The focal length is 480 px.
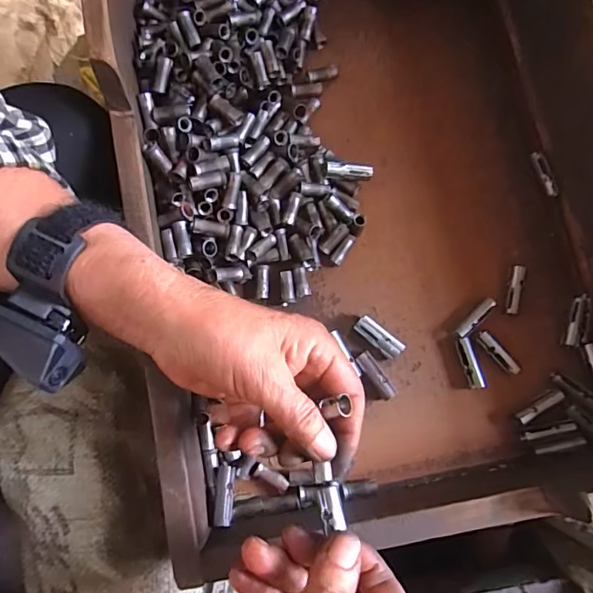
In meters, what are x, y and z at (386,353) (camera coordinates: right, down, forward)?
(0.064, 0.040, 0.339)

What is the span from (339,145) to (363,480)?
249 mm

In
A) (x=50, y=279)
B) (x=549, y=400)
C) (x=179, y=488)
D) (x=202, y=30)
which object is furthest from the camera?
(x=202, y=30)

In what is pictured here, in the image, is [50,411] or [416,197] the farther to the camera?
[416,197]

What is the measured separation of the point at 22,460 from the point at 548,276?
15.62 inches

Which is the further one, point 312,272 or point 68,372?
point 312,272

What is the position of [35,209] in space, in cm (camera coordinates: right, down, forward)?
(-14.0, -4.7, 25.6)

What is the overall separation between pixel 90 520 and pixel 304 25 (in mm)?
392

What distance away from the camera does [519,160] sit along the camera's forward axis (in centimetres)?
37.9

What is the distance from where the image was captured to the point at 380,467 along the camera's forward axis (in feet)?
1.09

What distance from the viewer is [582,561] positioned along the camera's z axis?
29.4 cm

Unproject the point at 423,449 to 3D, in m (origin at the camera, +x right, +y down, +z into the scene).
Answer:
(0.090, 0.108, 0.337)

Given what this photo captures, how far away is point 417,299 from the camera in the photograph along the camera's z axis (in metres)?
0.36

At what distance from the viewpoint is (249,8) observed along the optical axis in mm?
367

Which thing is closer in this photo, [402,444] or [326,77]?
[402,444]

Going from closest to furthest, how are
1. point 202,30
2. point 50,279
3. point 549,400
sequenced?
point 50,279 → point 549,400 → point 202,30

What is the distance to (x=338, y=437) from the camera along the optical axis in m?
0.26

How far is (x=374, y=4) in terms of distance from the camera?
406 mm

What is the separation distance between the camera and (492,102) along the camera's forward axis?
38.8 centimetres

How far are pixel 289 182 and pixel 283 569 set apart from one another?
24.3 cm

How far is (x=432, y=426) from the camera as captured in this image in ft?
1.12

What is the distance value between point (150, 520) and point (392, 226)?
277mm

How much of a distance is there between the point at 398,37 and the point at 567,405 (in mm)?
319
